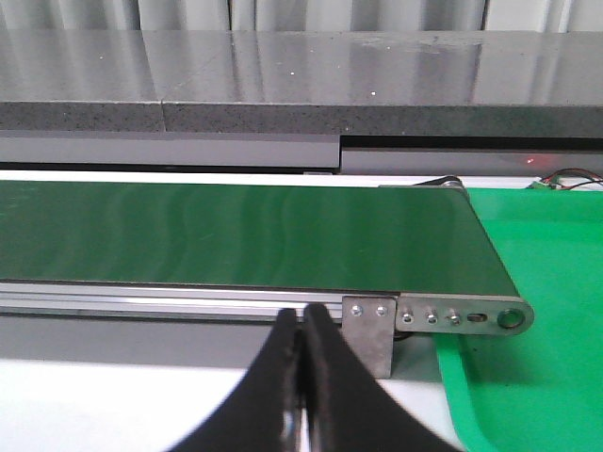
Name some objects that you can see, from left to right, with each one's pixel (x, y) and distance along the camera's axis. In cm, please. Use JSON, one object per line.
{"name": "green conveyor belt", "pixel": [398, 239], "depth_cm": 34.8}
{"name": "bright green mat", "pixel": [540, 389], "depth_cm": 30.8}
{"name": "red and black wire", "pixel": [552, 180], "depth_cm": 57.0}

